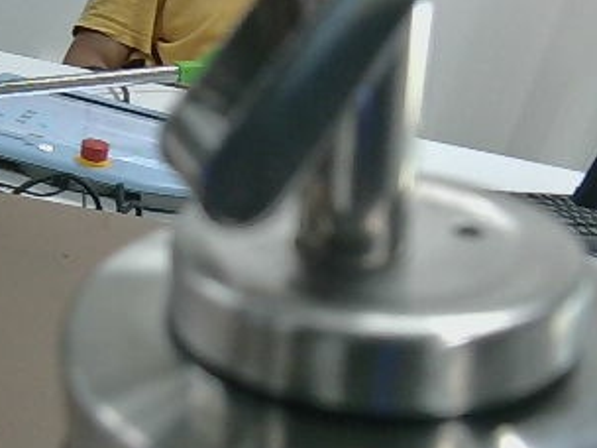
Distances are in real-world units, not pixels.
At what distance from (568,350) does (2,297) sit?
1.287 feet

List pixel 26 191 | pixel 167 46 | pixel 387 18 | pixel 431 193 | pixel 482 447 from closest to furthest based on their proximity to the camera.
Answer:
pixel 387 18, pixel 482 447, pixel 431 193, pixel 26 191, pixel 167 46

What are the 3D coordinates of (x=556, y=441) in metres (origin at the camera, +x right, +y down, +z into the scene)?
(0.049, 0.042, 0.176)

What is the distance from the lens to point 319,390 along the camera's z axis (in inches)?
6.57

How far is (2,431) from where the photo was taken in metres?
0.407

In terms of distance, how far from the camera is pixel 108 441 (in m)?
0.169

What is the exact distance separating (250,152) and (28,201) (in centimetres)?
50.7

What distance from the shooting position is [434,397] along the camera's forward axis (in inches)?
6.61

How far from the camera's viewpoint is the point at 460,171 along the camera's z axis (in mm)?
1263

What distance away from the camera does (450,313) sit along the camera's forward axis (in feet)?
0.560

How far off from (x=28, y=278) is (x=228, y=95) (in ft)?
1.341

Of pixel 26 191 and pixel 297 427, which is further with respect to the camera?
pixel 26 191

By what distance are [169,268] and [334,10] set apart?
0.221 feet

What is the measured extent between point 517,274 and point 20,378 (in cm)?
32.5

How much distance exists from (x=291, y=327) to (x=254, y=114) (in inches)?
1.57

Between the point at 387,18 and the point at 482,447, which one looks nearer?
the point at 387,18

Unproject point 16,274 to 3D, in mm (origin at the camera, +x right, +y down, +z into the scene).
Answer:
(-170, 30, 536)

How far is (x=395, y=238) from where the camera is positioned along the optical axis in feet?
0.607

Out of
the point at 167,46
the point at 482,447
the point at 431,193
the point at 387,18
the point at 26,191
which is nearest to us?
the point at 387,18

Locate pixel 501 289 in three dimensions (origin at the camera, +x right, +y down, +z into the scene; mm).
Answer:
(39, 13, 180)

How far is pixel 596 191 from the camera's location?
81.5cm

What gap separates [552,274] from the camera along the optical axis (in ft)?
0.618

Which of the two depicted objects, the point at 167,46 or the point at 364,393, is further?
the point at 167,46
